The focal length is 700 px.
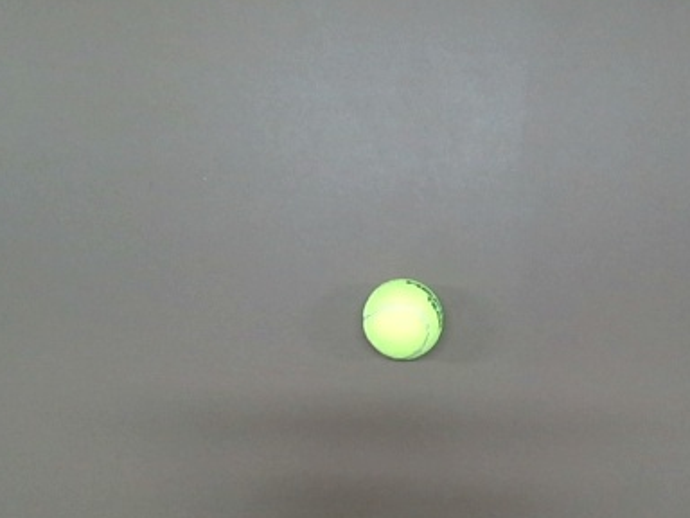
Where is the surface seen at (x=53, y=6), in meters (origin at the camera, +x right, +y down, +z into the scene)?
(-0.220, -0.190, 0.576)

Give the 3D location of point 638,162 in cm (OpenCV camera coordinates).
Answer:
(22.8, -7.5, 53.1)

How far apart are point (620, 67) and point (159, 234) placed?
15.06 inches

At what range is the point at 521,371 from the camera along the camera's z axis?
55.1 cm

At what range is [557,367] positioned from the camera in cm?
54.8

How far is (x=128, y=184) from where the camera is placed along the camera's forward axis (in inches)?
22.67

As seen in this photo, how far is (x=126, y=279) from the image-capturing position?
58.1 cm

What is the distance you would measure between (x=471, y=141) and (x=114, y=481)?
40.7 cm

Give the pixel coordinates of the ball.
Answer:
[401,321]

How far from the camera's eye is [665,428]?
1.766 feet

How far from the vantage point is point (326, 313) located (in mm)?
566

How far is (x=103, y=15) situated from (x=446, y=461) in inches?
17.39

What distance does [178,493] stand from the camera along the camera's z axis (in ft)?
1.93

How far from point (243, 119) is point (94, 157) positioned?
0.399 ft

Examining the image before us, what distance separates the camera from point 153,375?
58.3cm
